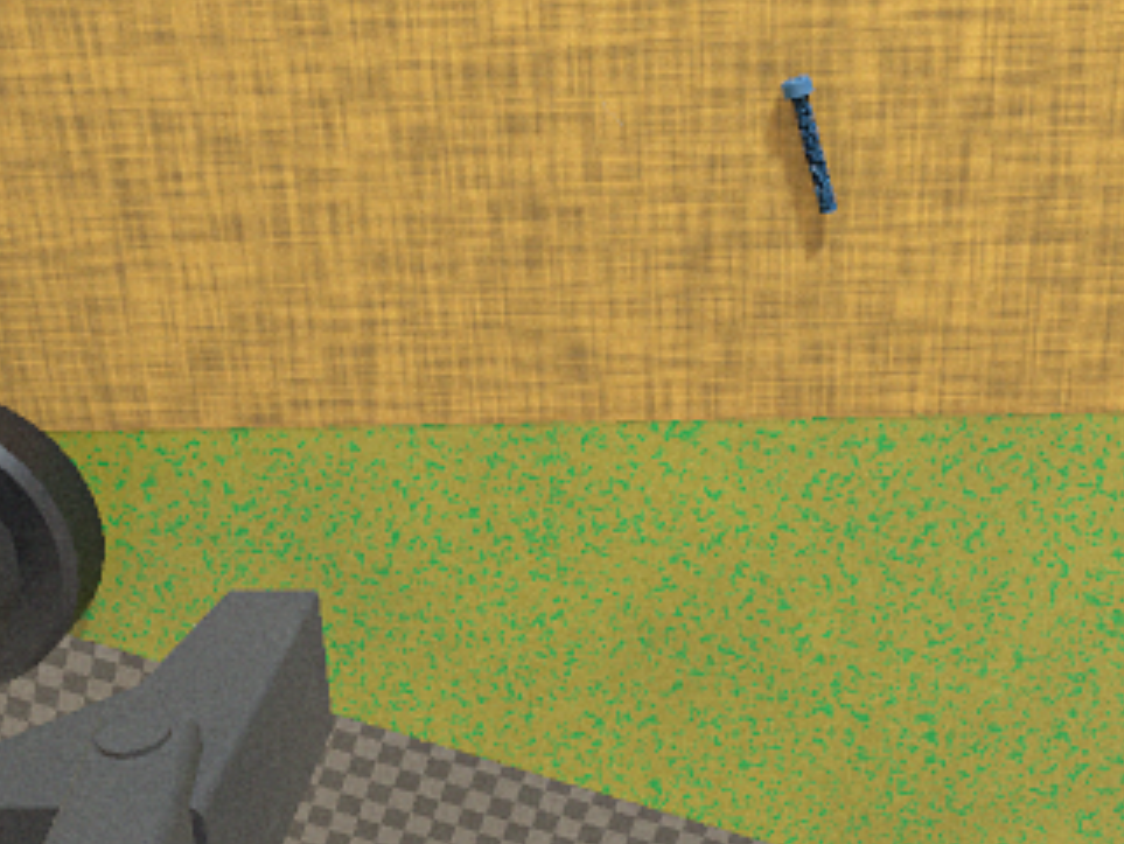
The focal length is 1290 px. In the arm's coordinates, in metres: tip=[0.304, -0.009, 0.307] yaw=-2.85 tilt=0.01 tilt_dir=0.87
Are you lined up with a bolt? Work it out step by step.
Bolt: pixel (810, 141)
Going straight down, the gripper lands at: (726, 157)
Gap right in the image ≈ 0.021 m
Gap up in the image ≈ 0.005 m
Image right, in the arm's axes = (cos(yaw), sin(yaw)) = (cos(-2.85), sin(-2.85)) = (-0.958, -0.287)
Image up, in the arm's axes = (-sin(yaw), cos(yaw)) = (0.287, -0.958)
Move = gap right * image right + gap up * image up = 0.021 * (-0.958, -0.287) + 0.005 * (0.287, -0.958) = (-0.019, -0.011) m
Target = tip + move = (0.304, -0.009) + (-0.019, -0.011) = (0.285, -0.020) m
Length of the move = sqrt((-0.019)^2 + (-0.011)^2) = 0.022 m
Lined up (within 0.02 m)? 0.022 >= 0.02, so no
